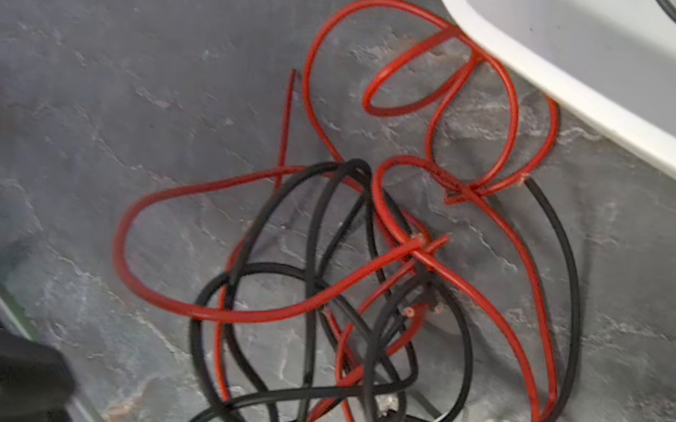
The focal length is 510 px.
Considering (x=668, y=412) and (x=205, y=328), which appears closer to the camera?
(x=668, y=412)

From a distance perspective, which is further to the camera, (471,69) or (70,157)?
(70,157)

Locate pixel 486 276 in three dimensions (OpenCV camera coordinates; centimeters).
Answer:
(5.9, 2.4, 19.2)

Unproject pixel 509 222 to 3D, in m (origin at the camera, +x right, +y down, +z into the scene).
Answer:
(0.068, 0.004, 0.190)

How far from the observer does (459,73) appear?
21.4cm

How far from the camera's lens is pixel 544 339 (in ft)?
0.56

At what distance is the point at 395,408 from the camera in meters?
0.20

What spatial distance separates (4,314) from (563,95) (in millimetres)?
392

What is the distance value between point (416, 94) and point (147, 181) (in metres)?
0.17

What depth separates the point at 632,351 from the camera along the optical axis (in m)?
0.15

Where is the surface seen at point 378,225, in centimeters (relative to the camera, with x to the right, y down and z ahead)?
(2.0, 0.6, 22.7)

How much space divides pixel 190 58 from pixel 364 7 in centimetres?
11.5

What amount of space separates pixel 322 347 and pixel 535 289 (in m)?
0.10

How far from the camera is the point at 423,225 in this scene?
213mm

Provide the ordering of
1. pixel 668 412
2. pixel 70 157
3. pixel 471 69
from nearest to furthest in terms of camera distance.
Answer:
pixel 668 412 → pixel 471 69 → pixel 70 157

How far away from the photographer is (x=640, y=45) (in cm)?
16.9

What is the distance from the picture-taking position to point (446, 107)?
0.22m

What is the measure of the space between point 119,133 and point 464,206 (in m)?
0.23

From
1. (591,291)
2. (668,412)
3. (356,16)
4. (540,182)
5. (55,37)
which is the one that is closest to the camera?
(668,412)

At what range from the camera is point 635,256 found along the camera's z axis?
158 mm

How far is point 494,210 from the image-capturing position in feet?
0.64

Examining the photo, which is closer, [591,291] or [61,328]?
[591,291]

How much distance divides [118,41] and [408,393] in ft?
0.92
